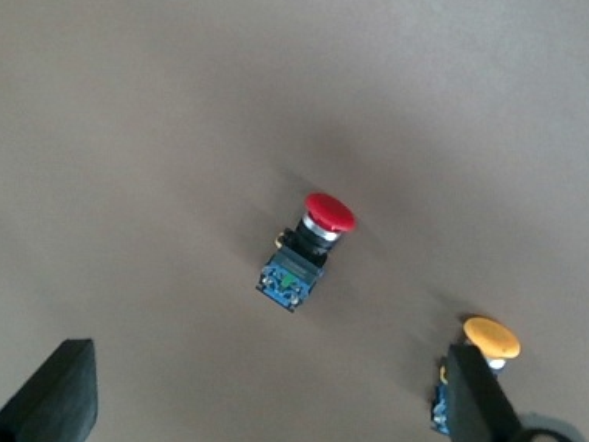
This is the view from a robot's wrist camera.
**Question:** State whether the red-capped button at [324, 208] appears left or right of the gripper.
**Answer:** Right

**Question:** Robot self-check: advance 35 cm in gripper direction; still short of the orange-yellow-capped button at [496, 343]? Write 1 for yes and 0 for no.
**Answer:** 0

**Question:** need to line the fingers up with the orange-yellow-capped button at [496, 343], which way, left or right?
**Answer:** Right

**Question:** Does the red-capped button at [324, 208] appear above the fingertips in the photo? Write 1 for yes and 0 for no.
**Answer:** 1

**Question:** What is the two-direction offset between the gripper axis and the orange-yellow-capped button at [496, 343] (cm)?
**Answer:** Right by 13.2 cm, down by 10.1 cm

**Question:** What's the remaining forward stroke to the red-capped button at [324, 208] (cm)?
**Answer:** 24.7 cm

